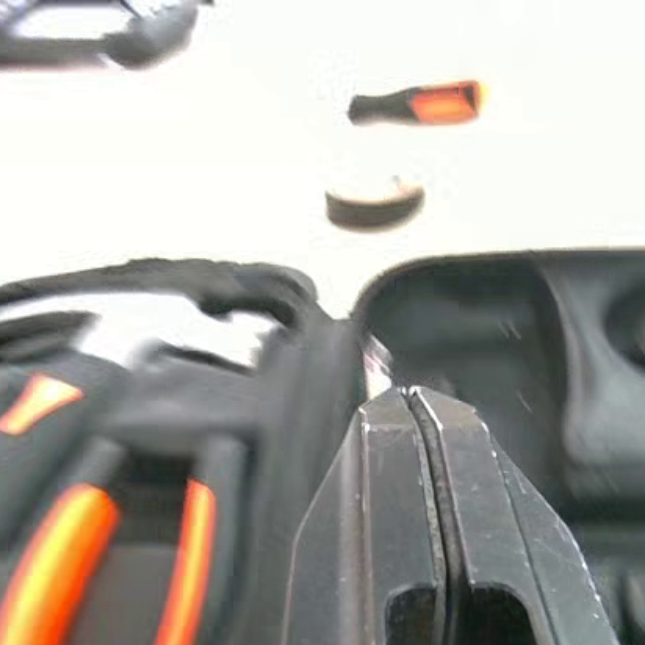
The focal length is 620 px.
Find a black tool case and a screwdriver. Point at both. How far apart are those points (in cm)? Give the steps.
Black tool case: at (642, 559), depth ≈ 14.2 cm
Screwdriver: at (446, 102), depth ≈ 36.2 cm
Difference in the image plane ≈ 20.5 cm
Depth difference = 36.2 − 14.2 = 22.0 cm
Total distance = √(difference in the image plane² + depth difference²) = √(20.5² + 22.0²) = 30.1 cm
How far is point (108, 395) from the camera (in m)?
0.186
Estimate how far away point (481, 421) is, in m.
0.078
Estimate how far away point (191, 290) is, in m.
0.220
